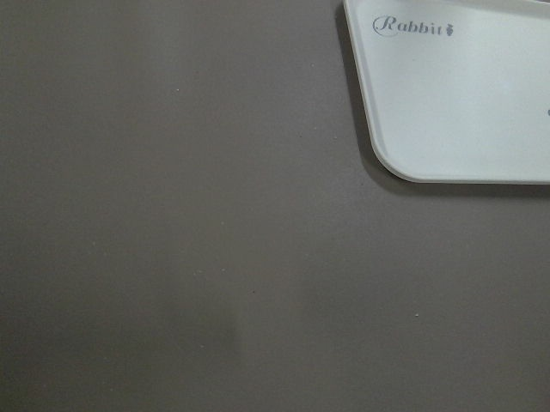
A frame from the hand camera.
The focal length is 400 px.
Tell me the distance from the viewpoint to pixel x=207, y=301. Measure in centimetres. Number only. 24
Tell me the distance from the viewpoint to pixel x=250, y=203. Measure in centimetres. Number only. 28
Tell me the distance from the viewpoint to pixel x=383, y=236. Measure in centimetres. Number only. 29
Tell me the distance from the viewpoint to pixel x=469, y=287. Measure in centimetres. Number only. 28
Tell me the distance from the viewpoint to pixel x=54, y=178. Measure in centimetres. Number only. 26
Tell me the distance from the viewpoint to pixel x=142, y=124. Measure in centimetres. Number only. 29
